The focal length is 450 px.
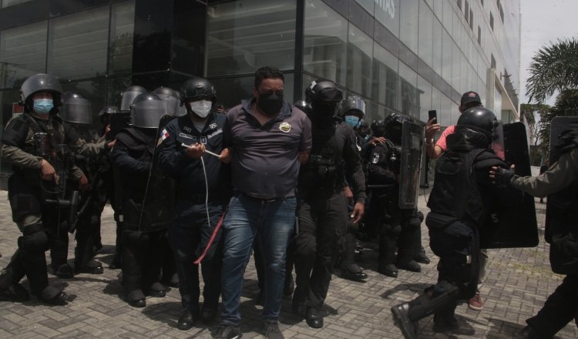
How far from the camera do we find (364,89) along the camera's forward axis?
39.9ft

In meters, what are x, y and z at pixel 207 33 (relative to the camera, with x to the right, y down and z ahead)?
(-1.89, -3.15, 10.33)

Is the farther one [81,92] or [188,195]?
[81,92]

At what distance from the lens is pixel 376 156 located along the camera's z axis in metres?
5.52

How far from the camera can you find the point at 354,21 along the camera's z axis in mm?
11383

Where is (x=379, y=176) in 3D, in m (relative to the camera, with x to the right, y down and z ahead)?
(1.11, 0.09, 5.47)

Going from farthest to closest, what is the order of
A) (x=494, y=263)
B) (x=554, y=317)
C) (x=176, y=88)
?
1. (x=176, y=88)
2. (x=494, y=263)
3. (x=554, y=317)

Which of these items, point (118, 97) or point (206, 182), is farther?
point (118, 97)

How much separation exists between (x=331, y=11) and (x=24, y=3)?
29.7ft

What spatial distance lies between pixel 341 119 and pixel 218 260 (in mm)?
1618

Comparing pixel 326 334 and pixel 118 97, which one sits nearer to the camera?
pixel 326 334

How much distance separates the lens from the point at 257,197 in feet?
10.8

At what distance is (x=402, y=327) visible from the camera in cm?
334

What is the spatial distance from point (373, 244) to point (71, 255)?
4345 mm

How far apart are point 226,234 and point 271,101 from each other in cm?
104

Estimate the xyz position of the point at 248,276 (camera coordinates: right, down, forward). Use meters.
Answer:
(-0.46, 1.22, 5.05)

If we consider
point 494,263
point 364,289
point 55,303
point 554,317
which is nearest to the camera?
point 554,317

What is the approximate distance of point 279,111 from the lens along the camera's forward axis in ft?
11.0

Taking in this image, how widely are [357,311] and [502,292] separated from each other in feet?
6.18

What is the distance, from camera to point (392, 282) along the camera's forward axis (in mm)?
5082

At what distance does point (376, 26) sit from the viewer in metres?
12.7

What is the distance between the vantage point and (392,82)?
1415 centimetres

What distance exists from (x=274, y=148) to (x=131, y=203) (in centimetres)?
167
